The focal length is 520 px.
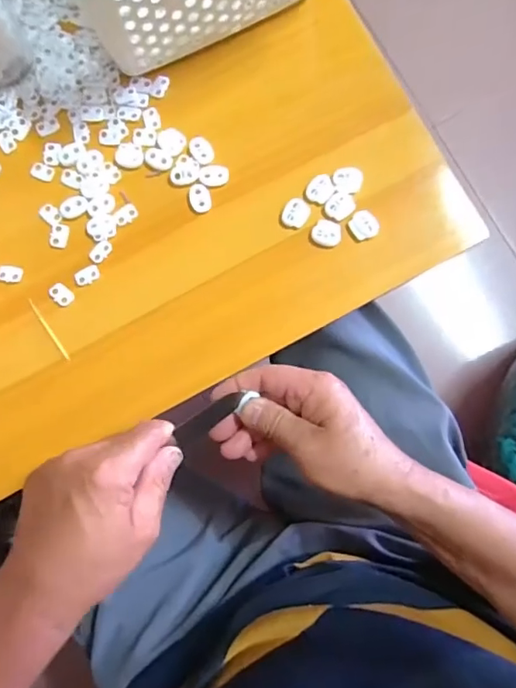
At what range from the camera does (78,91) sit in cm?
42.0

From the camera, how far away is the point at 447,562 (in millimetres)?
354

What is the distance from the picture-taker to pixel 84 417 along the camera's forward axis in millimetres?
403

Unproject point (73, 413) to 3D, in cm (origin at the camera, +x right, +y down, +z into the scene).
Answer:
(-14.5, 5.4, 40.4)

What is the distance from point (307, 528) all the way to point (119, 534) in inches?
8.28

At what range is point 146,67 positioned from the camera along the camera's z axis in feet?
1.350

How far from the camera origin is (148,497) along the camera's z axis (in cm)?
32.9

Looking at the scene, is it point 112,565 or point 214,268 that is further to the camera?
point 214,268

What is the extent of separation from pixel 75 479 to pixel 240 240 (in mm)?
215

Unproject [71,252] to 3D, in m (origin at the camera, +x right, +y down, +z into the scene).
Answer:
(-0.148, -0.073, 0.409)

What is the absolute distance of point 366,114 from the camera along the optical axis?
432 mm

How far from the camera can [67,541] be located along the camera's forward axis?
293 millimetres

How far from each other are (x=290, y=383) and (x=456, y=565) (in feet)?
0.549

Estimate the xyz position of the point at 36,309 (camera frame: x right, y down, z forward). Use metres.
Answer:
(-0.174, -0.027, 0.404)

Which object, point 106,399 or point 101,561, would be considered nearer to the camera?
point 101,561

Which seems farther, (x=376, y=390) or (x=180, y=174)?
(x=376, y=390)

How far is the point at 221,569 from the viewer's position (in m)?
0.476

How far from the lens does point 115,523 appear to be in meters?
0.303

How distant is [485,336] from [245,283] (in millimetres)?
953

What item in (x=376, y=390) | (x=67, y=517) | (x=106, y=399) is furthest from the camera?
(x=376, y=390)

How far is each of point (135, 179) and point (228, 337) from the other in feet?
0.484

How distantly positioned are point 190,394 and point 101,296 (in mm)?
104

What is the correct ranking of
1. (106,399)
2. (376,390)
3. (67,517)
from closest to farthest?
1. (67,517)
2. (106,399)
3. (376,390)
